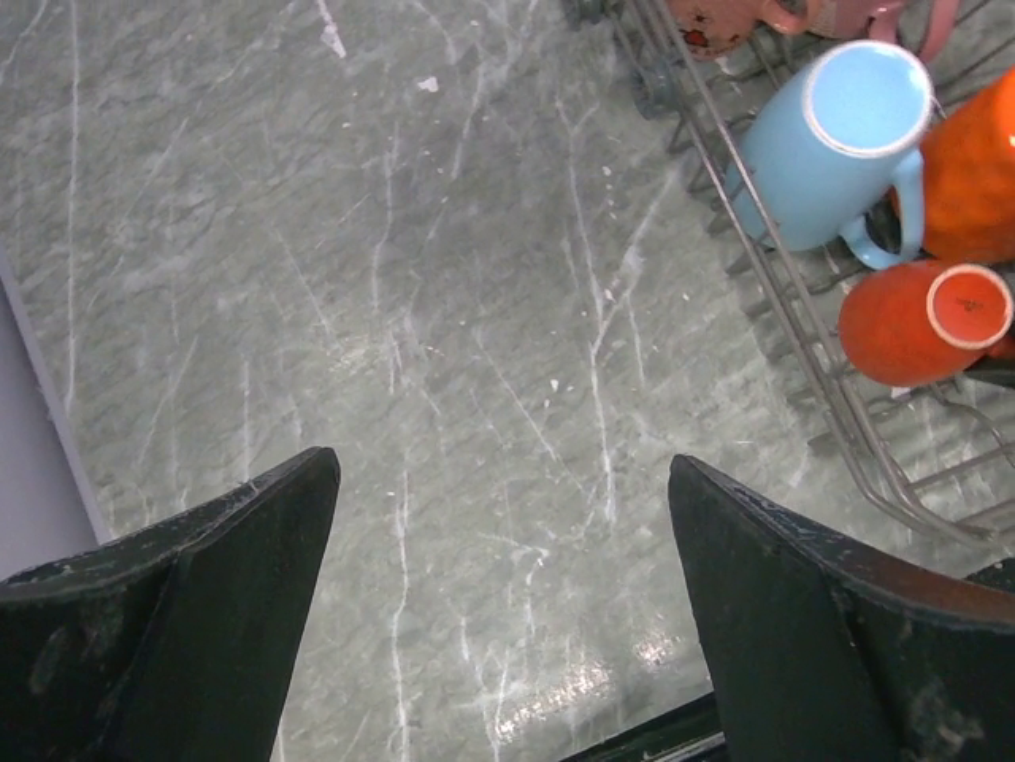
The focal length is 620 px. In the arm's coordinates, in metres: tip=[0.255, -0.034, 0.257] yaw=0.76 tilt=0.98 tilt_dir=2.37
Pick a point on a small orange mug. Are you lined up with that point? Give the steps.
Small orange mug: pixel (917, 321)
Where the gripper would land if it went straight down: (539, 456)
Gap right in the picture ≈ 0.177 m
Gap up in the picture ≈ 0.063 m
Picture right, in the arm's axes = (cos(yaw), sin(yaw)) = (cos(0.76), sin(0.76)) = (0.725, 0.689)
Picture up, in the arm's axes = (-sin(yaw), cos(yaw)) = (-0.689, 0.725)
Move = gap right * picture right + gap up * picture up = 0.177 * (0.725, 0.689) + 0.063 * (-0.689, 0.725) = (0.085, 0.168) m
Target = tip + move = (0.255, -0.034) + (0.085, 0.168) = (0.340, 0.134) m
Length of the move = sqrt(0.085^2 + 0.168^2) = 0.188 m
Lined up (within 0.02 m)? 0.188 >= 0.02, so no
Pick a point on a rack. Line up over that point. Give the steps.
Rack: pixel (949, 488)
Where the gripper would land if it went straight down: (539, 456)
Gap right in the picture ≈ 0.250 m
Gap up in the picture ≈ -0.018 m
Picture right, in the arm's axes = (cos(yaw), sin(yaw)) = (cos(0.76), sin(0.76)) = (0.725, 0.689)
Picture up, in the arm's axes = (-sin(yaw), cos(yaw)) = (-0.689, 0.725)
Move = gap right * picture right + gap up * picture up = 0.250 * (0.725, 0.689) + (-0.018) * (-0.689, 0.725) = (0.194, 0.159) m
Target = tip + move = (0.255, -0.034) + (0.194, 0.159) = (0.449, 0.125) m
Length of the move = sqrt(0.194^2 + 0.159^2) = 0.251 m
Already lined up (within 0.02 m)? 0.251 >= 0.02, so no
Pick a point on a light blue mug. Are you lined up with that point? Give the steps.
Light blue mug: pixel (836, 135)
Where the gripper would land if it went straight down: (539, 456)
Gap right in the picture ≈ 0.141 m
Gap up in the picture ≈ 0.149 m
Picture right, in the arm's axes = (cos(yaw), sin(yaw)) = (cos(0.76), sin(0.76)) = (0.725, 0.689)
Picture up, in the arm's axes = (-sin(yaw), cos(yaw)) = (-0.689, 0.725)
Move = gap right * picture right + gap up * picture up = 0.141 * (0.725, 0.689) + 0.149 * (-0.689, 0.725) = (0.000, 0.205) m
Target = tip + move = (0.255, -0.034) + (0.000, 0.205) = (0.255, 0.171) m
Length of the move = sqrt(0.000^2 + 0.205^2) = 0.205 m
Lined up (within 0.02 m)? 0.205 >= 0.02, so no
